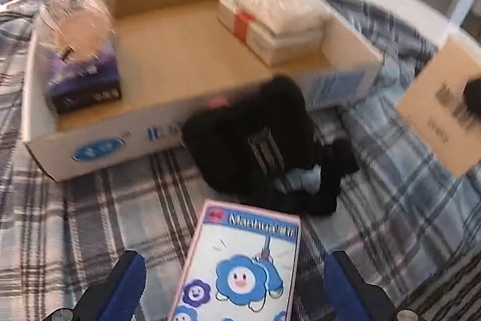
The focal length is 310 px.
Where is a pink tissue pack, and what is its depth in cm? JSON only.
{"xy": [231, 309], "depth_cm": 11.5}
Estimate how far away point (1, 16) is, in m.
0.225
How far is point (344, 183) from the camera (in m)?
0.190
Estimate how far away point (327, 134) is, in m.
0.213
